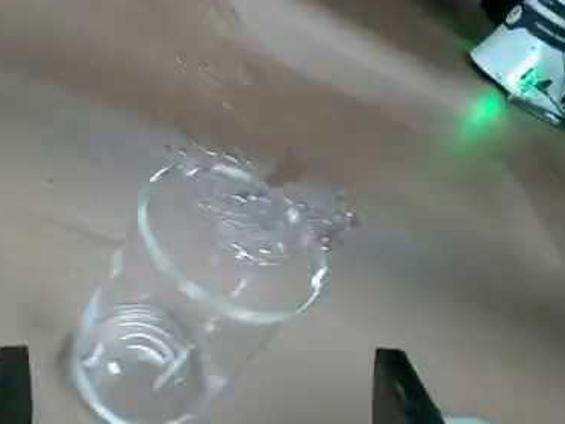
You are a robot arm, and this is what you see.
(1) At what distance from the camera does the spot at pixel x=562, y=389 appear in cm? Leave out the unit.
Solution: 54.1
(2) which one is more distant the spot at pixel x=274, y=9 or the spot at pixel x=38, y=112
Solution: spot at pixel x=274, y=9
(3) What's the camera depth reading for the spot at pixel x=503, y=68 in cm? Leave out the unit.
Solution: 114.2
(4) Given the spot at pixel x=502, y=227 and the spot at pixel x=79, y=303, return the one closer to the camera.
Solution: spot at pixel x=79, y=303
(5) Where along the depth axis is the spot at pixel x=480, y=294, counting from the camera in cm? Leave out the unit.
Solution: 58.4
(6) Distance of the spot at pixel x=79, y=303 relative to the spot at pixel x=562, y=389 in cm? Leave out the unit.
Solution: 42.4
